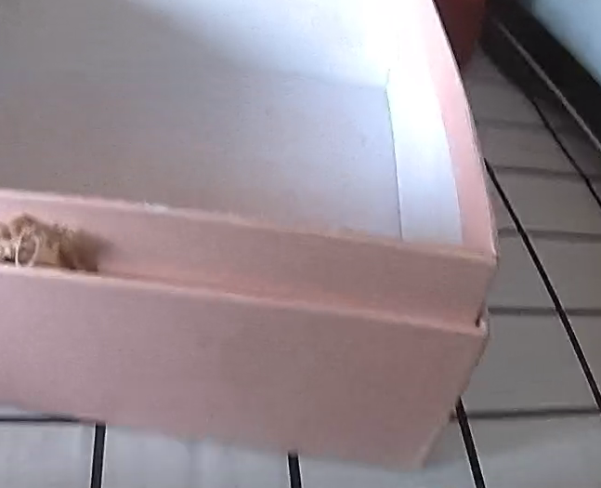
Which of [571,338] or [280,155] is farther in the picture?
[280,155]

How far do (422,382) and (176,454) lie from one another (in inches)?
2.41

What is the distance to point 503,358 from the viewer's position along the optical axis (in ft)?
0.646

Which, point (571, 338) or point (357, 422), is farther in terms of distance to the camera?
point (571, 338)

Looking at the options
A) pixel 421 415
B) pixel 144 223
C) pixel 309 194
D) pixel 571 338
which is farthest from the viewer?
pixel 309 194

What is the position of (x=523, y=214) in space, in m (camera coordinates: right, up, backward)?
(0.085, 0.013, -0.254)

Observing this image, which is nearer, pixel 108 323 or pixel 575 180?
pixel 108 323

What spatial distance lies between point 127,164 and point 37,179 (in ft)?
0.107

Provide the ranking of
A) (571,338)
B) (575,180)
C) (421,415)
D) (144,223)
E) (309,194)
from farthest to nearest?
(575,180) → (309,194) → (571,338) → (421,415) → (144,223)

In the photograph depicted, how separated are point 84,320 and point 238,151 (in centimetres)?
13.0

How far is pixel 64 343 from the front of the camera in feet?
0.476

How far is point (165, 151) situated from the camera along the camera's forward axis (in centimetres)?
25.2

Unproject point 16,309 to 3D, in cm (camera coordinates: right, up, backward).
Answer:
(-6.0, -1.3, -13.9)

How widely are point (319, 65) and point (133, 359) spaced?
18.8 centimetres

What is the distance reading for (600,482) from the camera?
0.548ft

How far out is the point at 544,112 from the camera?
322 millimetres

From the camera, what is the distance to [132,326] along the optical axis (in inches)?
5.56

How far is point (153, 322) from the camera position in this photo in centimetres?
14.0

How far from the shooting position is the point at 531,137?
0.302 meters

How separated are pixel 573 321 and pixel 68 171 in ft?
0.592

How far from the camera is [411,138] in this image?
0.782 ft

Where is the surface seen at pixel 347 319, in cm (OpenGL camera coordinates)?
(0.9, -1.4, -13.4)
